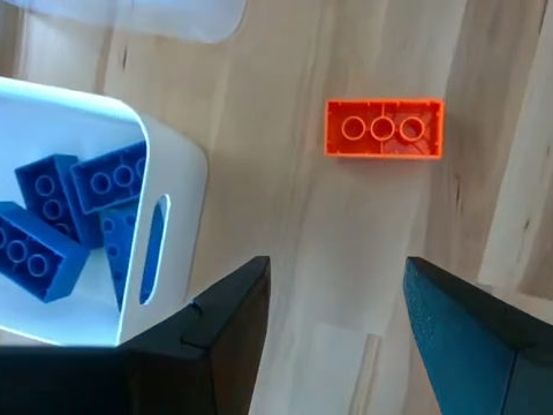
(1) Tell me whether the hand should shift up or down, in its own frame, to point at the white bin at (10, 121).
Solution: up
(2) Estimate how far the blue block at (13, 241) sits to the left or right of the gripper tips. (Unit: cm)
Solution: left: 18.4 cm
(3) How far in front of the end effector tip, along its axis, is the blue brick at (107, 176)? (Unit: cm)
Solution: 12.6 cm
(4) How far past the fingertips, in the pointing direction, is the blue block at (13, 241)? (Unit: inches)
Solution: 3.9 in
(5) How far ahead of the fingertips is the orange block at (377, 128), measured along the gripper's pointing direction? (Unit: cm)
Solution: 11.8 cm
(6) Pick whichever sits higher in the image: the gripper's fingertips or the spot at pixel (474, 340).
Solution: the gripper's fingertips
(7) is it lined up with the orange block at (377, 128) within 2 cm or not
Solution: no
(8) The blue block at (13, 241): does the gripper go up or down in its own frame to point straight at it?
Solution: down
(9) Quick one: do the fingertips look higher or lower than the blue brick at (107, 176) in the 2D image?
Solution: lower
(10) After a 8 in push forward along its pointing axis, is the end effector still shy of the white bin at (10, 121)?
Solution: no
